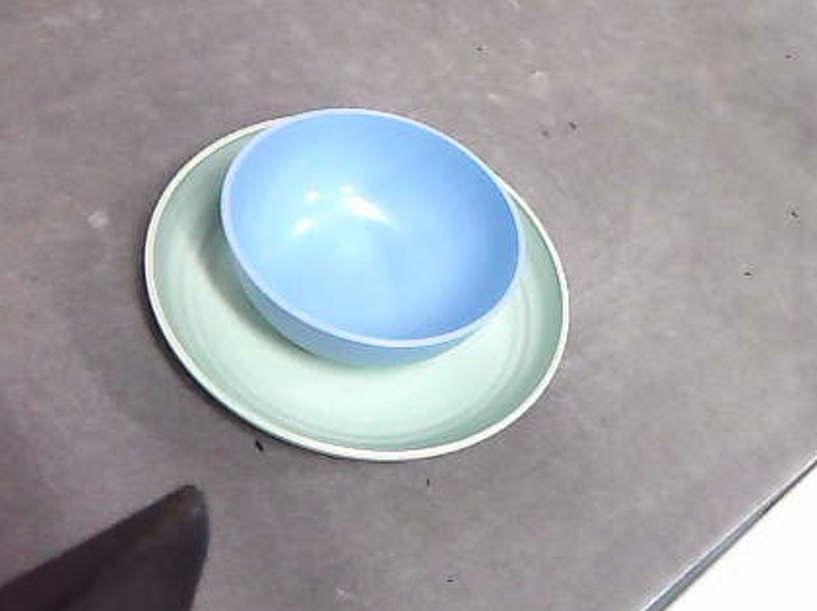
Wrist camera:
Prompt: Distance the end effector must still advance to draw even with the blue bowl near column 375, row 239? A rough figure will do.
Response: About 13 inches

